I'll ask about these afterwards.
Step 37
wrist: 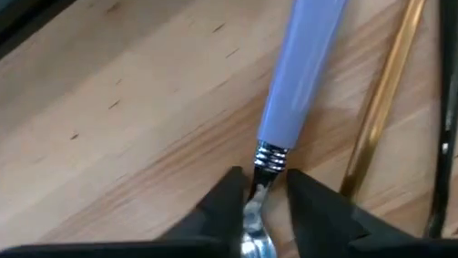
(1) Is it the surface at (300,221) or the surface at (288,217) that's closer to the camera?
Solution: the surface at (300,221)
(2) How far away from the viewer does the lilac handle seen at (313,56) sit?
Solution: roughly 9.1 cm
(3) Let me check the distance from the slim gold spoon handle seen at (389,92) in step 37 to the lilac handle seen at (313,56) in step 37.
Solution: roughly 3.3 cm
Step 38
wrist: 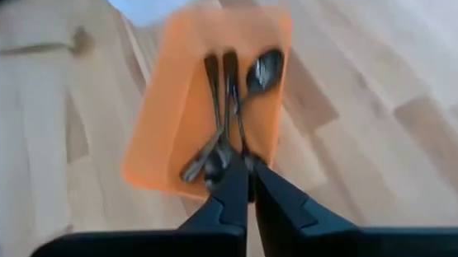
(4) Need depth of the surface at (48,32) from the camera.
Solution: roughly 41.0 cm
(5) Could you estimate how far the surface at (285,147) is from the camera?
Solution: roughly 27.2 cm
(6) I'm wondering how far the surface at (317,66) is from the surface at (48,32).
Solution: roughly 40.2 cm
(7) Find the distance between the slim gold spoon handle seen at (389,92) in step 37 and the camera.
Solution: roughly 10.1 cm
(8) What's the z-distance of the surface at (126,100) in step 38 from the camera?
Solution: roughly 33.4 cm
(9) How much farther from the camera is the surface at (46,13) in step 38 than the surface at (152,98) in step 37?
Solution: 31.1 cm
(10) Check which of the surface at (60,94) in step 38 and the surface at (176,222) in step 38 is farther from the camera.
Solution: the surface at (60,94) in step 38
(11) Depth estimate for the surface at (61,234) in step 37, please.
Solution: roughly 13.2 cm
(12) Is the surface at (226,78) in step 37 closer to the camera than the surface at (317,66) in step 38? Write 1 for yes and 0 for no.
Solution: 1
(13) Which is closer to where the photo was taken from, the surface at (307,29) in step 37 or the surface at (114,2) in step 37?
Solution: the surface at (307,29) in step 37
